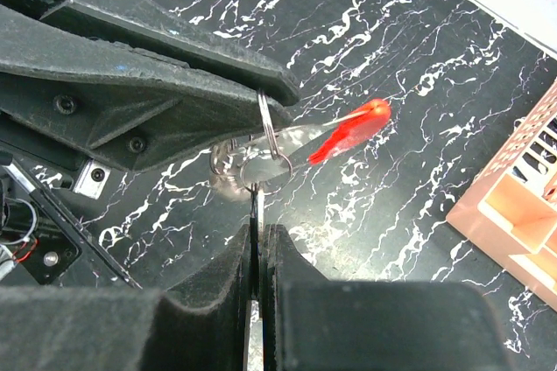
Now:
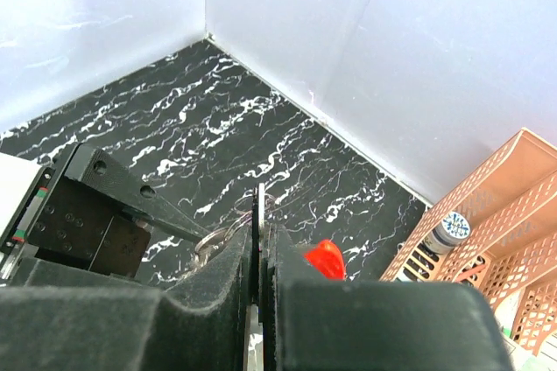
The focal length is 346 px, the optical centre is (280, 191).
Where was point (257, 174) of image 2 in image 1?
[328, 40]
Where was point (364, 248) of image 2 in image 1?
[468, 128]
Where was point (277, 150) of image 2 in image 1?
[353, 5]
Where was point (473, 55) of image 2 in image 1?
out of view
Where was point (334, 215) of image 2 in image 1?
[429, 87]
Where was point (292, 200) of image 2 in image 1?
[375, 71]
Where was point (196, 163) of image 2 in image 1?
[253, 32]
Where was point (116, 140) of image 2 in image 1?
[157, 12]
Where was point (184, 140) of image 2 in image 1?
[236, 3]
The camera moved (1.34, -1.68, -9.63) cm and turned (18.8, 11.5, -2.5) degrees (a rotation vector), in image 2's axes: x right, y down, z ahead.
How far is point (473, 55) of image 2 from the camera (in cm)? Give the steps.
Same point in image 1: out of view, so can't triangulate
Estimated depth ≈ 57.1 cm
